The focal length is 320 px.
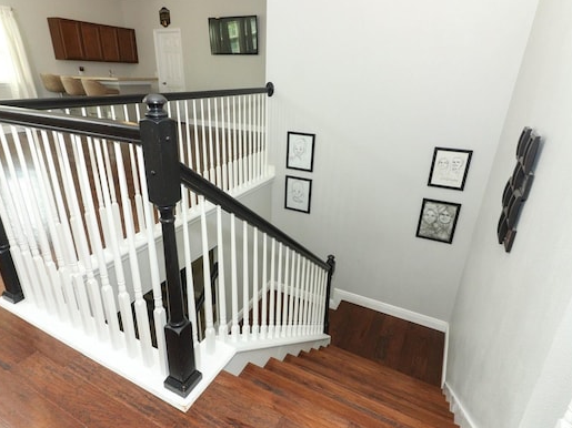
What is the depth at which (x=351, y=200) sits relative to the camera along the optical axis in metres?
3.61

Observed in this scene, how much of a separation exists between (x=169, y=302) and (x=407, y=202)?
2812mm

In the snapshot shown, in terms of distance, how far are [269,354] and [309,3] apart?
10.3 feet

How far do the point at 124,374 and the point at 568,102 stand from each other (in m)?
2.08

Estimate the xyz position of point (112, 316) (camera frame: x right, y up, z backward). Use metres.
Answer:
(-0.74, -0.43, -1.32)

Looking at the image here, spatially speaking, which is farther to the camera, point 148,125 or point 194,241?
point 194,241

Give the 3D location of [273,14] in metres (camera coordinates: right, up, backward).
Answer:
(-0.13, 2.05, -3.29)

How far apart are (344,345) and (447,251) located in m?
1.46

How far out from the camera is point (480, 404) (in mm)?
1697

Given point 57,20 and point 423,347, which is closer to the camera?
point 423,347

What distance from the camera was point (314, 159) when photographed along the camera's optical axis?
365 cm

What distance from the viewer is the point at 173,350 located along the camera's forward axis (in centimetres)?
119

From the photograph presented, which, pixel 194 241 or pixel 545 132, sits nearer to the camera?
pixel 545 132

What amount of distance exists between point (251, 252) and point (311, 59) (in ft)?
7.22

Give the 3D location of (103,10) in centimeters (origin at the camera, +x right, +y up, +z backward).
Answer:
(-397, 443, -673)

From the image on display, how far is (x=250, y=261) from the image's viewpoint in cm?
382

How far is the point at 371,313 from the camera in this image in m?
3.94

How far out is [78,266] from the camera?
53.5 inches

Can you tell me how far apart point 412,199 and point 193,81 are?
5.47m

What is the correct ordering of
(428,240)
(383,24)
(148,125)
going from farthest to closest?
(428,240) → (383,24) → (148,125)

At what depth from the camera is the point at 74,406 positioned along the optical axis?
116 cm

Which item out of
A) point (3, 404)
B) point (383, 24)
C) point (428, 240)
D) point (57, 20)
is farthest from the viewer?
point (57, 20)

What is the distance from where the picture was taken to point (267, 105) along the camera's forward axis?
363 centimetres
